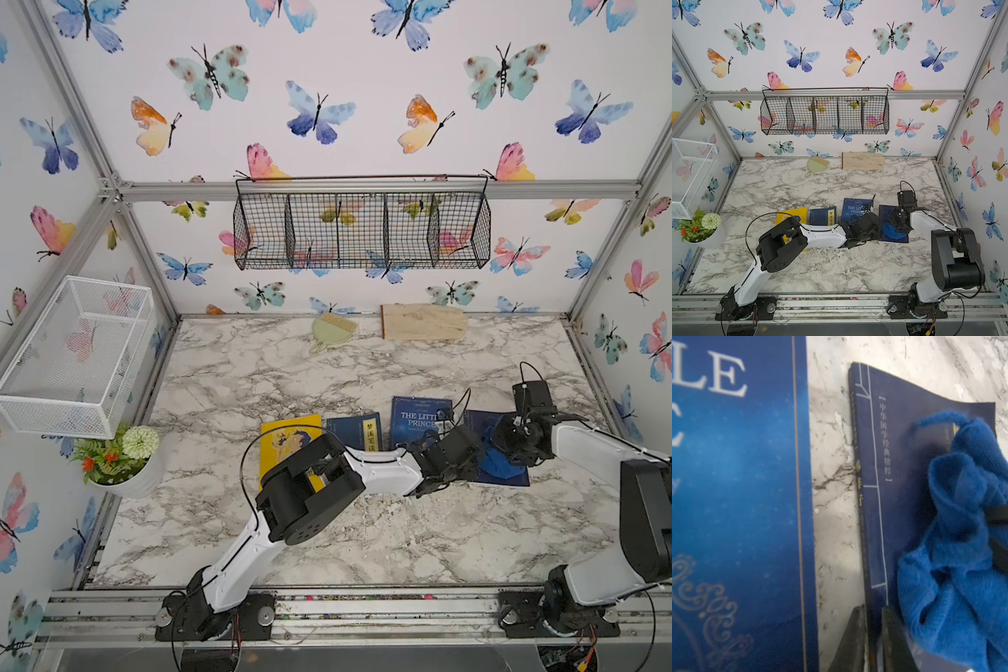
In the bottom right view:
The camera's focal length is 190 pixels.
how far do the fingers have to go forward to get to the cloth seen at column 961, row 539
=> 16 millimeters
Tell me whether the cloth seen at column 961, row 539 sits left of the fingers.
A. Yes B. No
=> B. No
